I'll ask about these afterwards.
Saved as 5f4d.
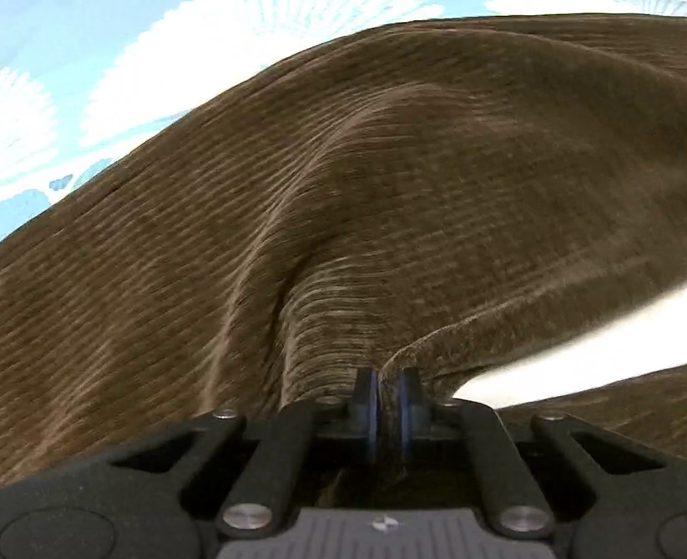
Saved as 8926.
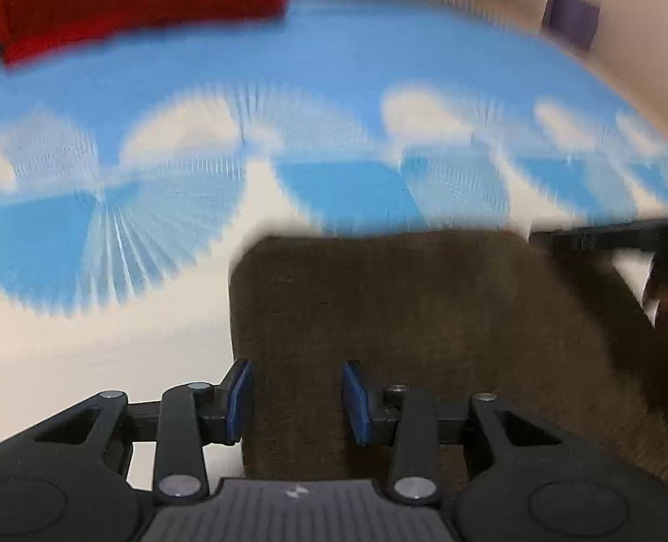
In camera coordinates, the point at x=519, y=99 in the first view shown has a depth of 21.2 cm.
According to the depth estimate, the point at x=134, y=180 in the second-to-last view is 23.1 cm from the camera.
